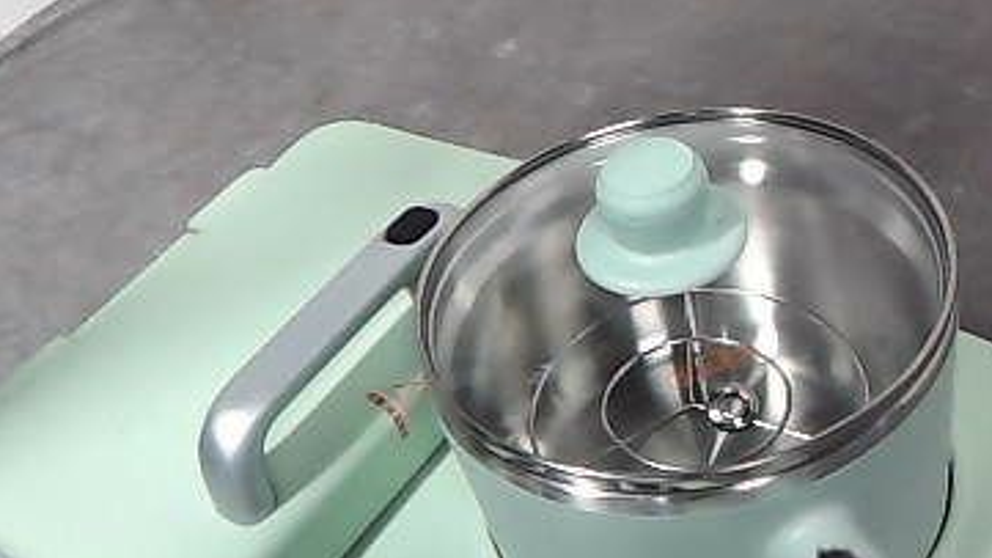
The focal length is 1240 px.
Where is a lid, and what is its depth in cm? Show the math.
Pixel: (702, 300)
Endpoints: (421, 335), (956, 272)
Apparent size = √((956 − 421)² + (335 − 272)²) = 539 px
True size ≈ 15.3 cm
Distance from the camera = focal length × true size ÷ apparent size = 1240 × 15.3 ÷ 539 = 35.2 cm
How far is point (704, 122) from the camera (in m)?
0.398
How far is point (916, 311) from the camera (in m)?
0.341
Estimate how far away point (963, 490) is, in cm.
38.7
